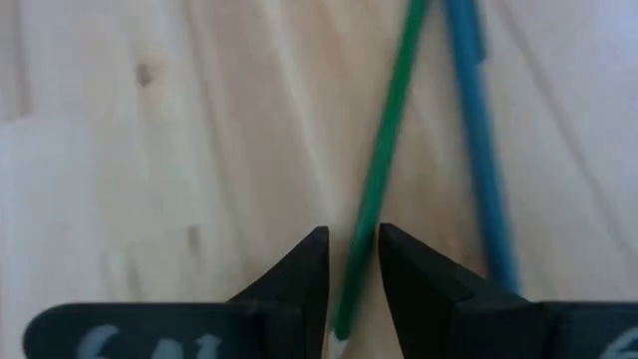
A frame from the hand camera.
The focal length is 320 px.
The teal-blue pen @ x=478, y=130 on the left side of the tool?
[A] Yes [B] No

[B]

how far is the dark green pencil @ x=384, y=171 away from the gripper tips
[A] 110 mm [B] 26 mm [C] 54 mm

[B]

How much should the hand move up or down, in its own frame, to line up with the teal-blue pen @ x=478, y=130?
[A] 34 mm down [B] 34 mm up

[B]

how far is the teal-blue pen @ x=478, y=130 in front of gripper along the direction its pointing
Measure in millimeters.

16 mm

